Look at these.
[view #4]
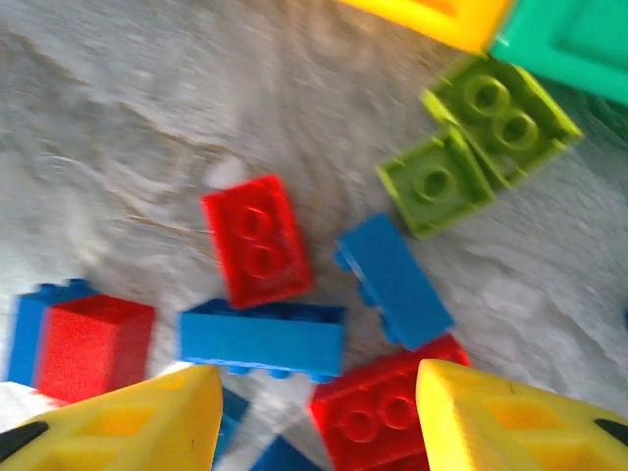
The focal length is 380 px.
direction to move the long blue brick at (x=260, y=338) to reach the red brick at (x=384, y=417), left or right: right
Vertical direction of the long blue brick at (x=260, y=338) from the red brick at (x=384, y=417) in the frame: up
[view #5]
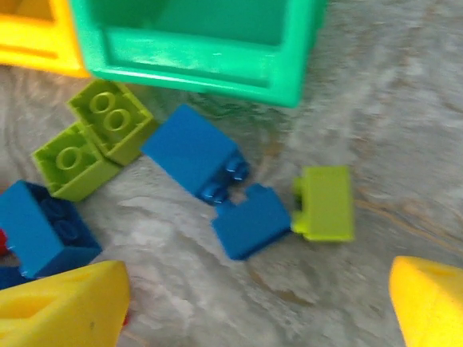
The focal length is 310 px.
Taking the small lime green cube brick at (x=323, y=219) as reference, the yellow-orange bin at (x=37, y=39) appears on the left side in the photo.
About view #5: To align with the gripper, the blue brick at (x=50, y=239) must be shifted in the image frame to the right.
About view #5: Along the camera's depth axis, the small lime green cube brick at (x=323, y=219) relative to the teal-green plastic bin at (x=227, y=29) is closer.
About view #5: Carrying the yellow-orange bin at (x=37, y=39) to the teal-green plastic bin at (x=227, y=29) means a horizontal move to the right in the frame.
